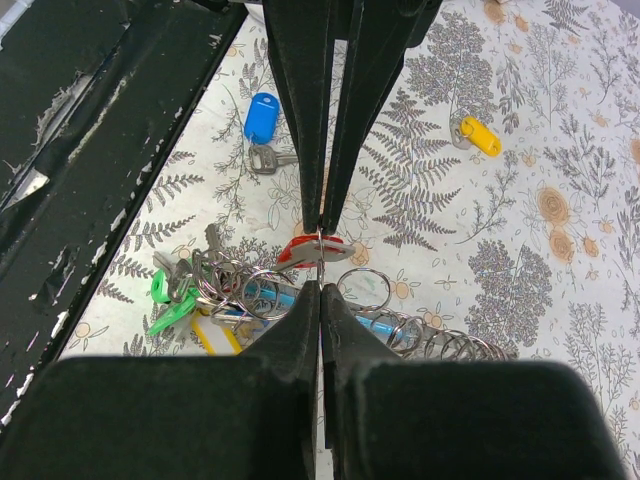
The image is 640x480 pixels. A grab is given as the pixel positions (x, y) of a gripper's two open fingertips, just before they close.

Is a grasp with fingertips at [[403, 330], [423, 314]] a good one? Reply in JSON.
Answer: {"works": false, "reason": "slips"}

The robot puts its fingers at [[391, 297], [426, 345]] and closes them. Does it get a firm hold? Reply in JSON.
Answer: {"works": false, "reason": "slips"}

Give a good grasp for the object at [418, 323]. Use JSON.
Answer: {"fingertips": [[412, 346], [421, 301]]}

